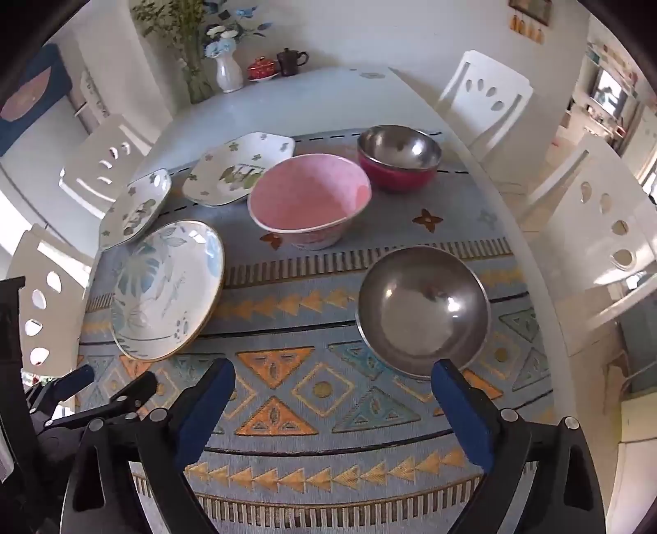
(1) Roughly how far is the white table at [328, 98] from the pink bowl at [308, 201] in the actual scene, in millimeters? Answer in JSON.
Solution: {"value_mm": 437}
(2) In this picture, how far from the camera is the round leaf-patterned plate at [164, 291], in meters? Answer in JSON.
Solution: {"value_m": 0.303}
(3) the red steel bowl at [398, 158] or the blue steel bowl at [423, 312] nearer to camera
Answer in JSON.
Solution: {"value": "blue steel bowl"}
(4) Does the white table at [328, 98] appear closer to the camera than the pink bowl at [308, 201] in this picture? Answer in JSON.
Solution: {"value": false}
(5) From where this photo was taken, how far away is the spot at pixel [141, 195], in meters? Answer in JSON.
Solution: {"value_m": 0.406}
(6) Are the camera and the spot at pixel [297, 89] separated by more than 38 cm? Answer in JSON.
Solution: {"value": true}
